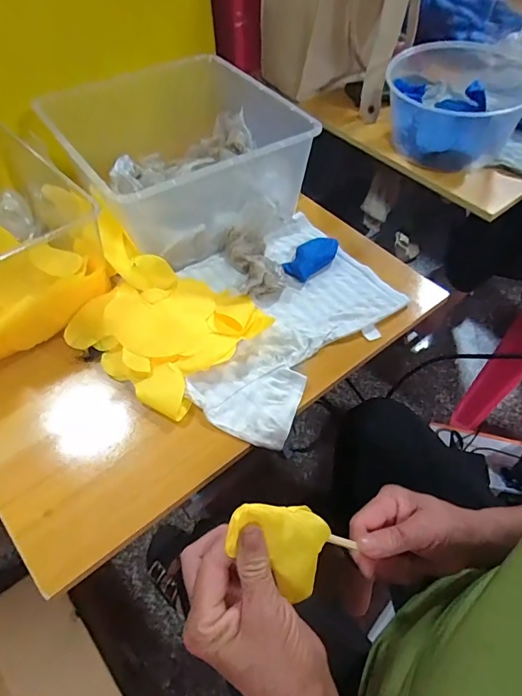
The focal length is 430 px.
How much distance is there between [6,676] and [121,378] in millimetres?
489

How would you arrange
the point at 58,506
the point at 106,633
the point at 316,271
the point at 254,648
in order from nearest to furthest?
the point at 254,648, the point at 58,506, the point at 316,271, the point at 106,633

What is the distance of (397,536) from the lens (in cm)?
31.4

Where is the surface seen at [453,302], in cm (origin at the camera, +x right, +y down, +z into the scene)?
(55.2, -12.3, 121.8)

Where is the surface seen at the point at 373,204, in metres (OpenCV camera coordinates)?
(0.243, -0.299, 0.943)

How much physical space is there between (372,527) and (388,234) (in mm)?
1183

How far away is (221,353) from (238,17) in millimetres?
719

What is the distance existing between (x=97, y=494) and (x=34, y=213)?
45.6cm

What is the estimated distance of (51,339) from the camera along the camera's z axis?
1.870ft

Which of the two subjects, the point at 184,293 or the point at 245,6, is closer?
the point at 184,293

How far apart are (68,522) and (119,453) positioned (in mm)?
85

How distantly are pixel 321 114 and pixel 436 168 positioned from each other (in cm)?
23.6

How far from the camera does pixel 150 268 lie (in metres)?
0.598

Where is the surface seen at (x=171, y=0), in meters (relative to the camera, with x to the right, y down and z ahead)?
(-0.145, -0.571, 0.796)

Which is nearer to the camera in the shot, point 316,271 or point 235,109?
point 316,271

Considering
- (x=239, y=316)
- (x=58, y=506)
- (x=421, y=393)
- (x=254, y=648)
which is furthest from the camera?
(x=421, y=393)

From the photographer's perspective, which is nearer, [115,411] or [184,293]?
[115,411]

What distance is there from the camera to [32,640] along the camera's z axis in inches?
24.44

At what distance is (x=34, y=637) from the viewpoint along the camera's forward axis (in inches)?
24.52

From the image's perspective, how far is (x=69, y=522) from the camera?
0.423 m

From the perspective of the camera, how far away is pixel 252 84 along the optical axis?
685 millimetres

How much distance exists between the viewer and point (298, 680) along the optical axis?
0.224 m

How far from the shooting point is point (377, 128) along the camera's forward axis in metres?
0.791
